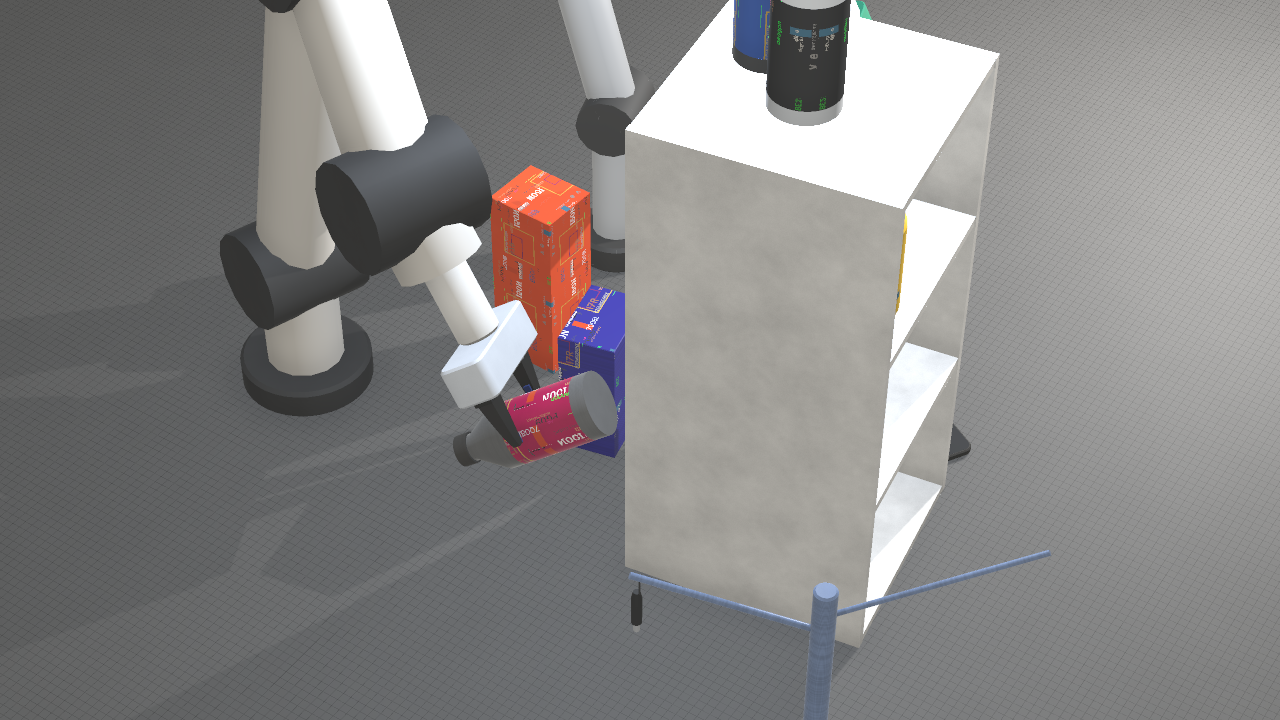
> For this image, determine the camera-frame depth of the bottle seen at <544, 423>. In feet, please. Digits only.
7.0
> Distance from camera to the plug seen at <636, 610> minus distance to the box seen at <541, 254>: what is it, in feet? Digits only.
-1.6
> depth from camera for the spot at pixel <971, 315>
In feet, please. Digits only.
8.8
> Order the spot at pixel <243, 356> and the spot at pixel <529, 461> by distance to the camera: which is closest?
spot at pixel <529, 461>
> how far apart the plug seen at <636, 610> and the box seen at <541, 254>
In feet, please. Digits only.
2.0
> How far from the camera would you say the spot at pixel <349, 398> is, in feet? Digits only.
8.4
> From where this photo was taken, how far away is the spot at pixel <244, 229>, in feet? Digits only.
8.0
